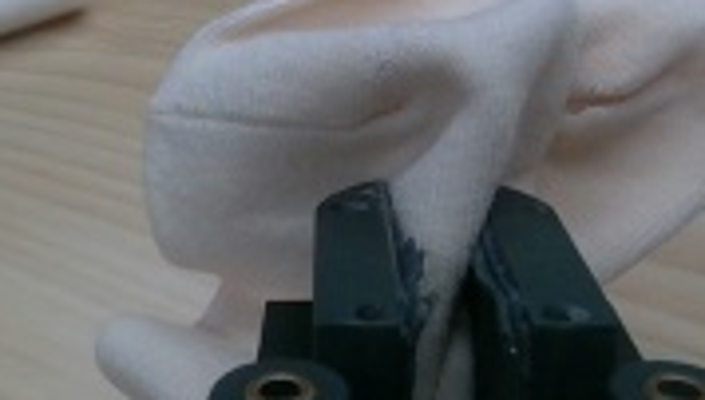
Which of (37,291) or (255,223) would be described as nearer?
(255,223)

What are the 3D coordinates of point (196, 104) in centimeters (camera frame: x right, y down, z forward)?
(-1.8, -1.1, 9.7)

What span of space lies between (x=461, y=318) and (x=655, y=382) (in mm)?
27

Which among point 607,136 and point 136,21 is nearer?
point 607,136

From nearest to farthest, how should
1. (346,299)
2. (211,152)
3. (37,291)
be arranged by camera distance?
(346,299)
(211,152)
(37,291)

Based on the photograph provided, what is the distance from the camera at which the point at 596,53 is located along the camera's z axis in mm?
103

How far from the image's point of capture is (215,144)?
0.323 ft

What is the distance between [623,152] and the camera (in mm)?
111

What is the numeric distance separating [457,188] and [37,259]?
0.473 feet

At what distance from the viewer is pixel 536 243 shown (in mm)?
89

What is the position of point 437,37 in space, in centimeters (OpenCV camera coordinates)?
(0.9, -1.8, 9.3)

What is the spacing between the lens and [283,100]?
95mm

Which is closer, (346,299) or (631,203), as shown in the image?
(346,299)

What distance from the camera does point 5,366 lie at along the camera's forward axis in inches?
7.45

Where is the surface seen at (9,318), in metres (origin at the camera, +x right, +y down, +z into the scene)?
(-0.079, 0.027, 0.198)

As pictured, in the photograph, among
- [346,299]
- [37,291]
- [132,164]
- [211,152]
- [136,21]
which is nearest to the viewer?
[346,299]

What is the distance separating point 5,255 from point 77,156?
34 millimetres

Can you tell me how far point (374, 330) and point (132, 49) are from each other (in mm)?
200

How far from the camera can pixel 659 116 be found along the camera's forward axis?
10.8 cm

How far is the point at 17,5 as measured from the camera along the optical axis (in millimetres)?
259

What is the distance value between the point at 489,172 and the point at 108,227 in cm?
13.8

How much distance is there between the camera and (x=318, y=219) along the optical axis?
93 millimetres
